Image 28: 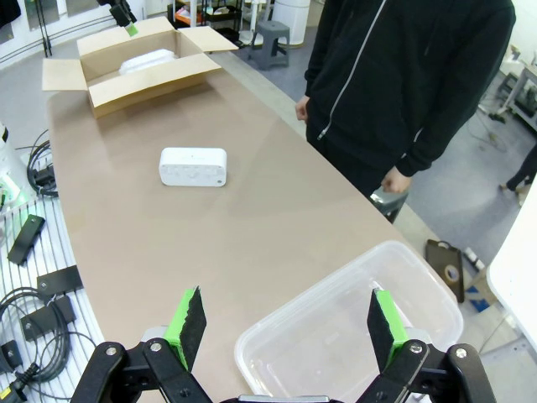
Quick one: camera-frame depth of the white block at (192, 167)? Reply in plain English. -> The camera sees the white block at (192, 167) at a depth of 22.9 inches.
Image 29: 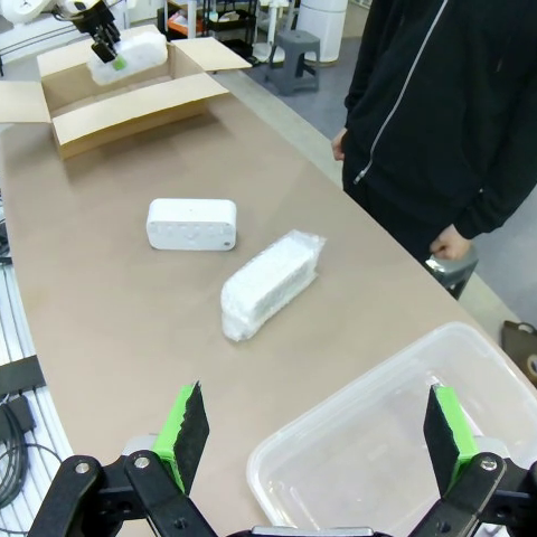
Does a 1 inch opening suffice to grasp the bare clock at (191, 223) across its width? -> no
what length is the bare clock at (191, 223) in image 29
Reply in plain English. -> The actual length of the bare clock at (191, 223) in image 29 is close to 5.2 inches.
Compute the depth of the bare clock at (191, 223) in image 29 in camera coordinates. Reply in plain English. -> The photo places the bare clock at (191, 223) in image 29 at a depth of 22.8 inches.
